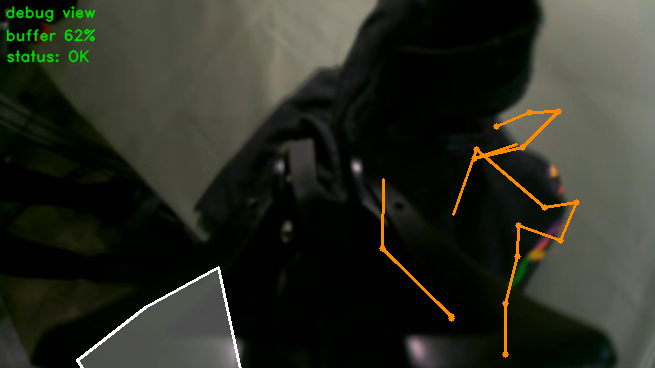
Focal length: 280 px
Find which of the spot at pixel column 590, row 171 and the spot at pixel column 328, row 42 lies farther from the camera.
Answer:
The spot at pixel column 328, row 42.
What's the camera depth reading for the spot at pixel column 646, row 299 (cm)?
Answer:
19.4 centimetres.
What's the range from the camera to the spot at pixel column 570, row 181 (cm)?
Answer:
22.4 centimetres.
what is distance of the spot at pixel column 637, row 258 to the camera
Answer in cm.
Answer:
20.2 centimetres.
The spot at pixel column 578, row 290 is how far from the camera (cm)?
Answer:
20.2 centimetres.
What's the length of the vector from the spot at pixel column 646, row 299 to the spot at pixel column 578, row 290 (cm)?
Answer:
4.4 centimetres.
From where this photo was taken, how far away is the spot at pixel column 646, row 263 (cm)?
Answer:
20.0 centimetres.
